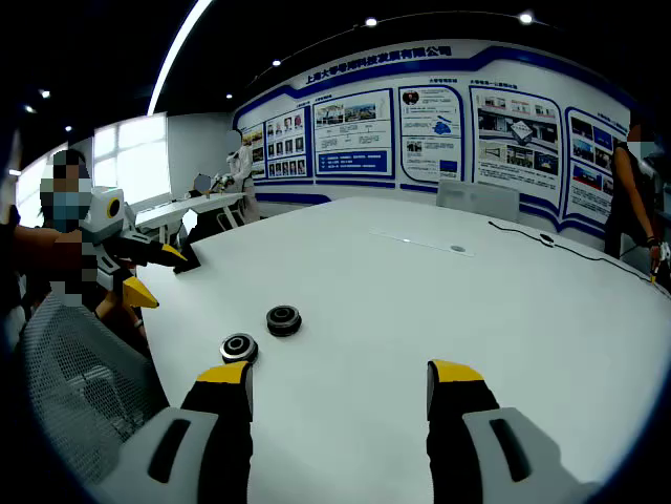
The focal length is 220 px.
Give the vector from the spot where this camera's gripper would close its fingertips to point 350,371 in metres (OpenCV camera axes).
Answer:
(0.007, 0.052, 0.082)

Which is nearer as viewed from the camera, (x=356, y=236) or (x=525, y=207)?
(x=356, y=236)

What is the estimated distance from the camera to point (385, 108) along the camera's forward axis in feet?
6.45

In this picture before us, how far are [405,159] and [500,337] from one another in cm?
226.9

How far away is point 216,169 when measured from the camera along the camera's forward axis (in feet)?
11.75

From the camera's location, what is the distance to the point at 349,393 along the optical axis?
18.1cm

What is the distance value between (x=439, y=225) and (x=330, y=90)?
100.14 inches

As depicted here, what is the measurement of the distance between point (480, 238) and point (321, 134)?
2.62 meters

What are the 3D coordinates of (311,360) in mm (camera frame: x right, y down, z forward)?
(-30, 108, 221)

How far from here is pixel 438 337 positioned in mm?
241

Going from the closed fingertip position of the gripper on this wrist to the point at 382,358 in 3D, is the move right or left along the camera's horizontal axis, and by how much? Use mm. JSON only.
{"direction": "right", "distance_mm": 41}

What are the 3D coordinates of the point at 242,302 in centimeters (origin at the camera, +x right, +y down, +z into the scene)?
(-15.2, 6.8, 32.1)

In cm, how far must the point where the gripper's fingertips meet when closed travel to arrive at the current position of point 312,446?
9.0

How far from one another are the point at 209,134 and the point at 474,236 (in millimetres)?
4615

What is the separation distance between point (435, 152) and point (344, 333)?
220.4 cm

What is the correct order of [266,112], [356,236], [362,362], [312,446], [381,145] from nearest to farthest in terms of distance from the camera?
[312,446]
[362,362]
[356,236]
[381,145]
[266,112]

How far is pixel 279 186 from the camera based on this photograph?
11.087 ft

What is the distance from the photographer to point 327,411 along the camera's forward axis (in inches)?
6.43

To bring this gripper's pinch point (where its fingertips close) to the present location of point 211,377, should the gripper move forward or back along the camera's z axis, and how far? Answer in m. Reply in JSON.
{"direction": "back", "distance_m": 0.049}

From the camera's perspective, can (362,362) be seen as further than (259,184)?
No

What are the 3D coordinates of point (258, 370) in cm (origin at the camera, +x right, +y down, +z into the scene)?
(-8.7, 11.7, 20.5)

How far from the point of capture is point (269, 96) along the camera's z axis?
2766mm

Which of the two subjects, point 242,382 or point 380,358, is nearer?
point 242,382

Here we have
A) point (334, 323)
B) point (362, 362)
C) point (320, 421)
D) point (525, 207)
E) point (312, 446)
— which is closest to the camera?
point (312, 446)

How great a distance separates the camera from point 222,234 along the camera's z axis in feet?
2.25

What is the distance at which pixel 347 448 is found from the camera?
12.8 cm

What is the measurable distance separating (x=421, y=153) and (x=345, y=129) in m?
0.99
